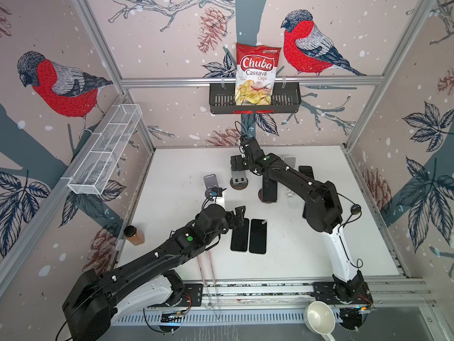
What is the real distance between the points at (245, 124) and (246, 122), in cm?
1.8
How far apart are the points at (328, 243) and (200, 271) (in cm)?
49.3
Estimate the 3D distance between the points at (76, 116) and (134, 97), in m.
0.34
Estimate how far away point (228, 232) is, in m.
0.90
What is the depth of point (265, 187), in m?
0.95
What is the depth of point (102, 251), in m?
0.84
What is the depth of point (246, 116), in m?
1.13
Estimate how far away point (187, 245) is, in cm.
55.7
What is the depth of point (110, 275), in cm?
44.4
